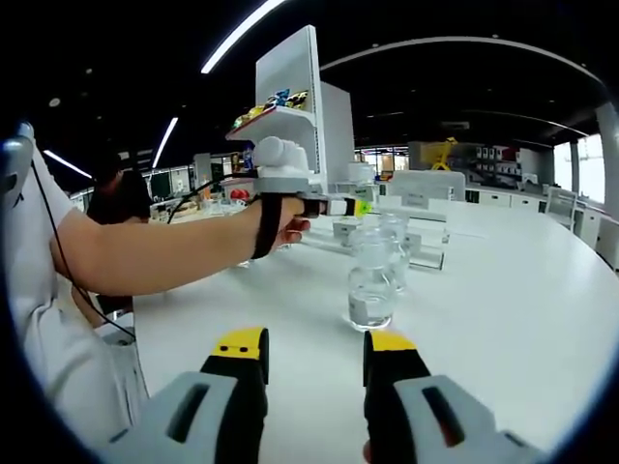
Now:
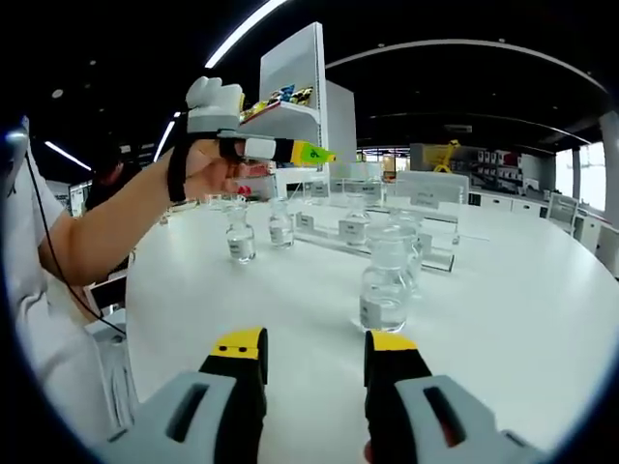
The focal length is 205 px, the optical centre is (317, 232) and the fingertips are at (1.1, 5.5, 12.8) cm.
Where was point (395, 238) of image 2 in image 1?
[377, 240]
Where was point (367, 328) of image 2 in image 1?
[359, 325]
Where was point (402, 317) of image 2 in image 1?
[389, 313]
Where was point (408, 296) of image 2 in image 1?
[393, 293]
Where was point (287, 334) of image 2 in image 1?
[286, 333]
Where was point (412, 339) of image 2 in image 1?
[410, 339]
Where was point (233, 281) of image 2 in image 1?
[233, 283]
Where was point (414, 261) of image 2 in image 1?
[401, 260]
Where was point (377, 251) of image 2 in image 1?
[361, 253]
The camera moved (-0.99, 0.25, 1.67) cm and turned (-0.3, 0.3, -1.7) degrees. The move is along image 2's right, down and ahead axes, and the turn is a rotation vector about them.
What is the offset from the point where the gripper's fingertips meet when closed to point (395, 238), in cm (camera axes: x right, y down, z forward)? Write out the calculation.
Same point in image 1: (377, 240)
Lens distortion: too large to triangulate
Estimated depth ~ 13.2 cm
Right of the camera ~ 5.3 cm
Down from the camera ~ 0.4 cm
Offset = (right, down, depth) - fingertips = (5.3, 0.4, 13.2) - (1.1, 5.5, 12.8) = (4.2, -5.1, 0.4) cm
Is that point where the fingertips would close? no
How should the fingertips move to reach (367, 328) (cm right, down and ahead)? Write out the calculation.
Same point in image 1: (359, 325)
Lens distortion: too large to triangulate
Estimated depth ~ 15.9 cm
Right of the camera ~ 4.3 cm
Down from the camera ~ 8.2 cm
Offset = (right, down, depth) - fingertips = (4.3, 8.2, 15.9) - (1.1, 5.5, 12.8) = (3.2, 2.7, 3.1) cm
Is that point where the fingertips would close? no
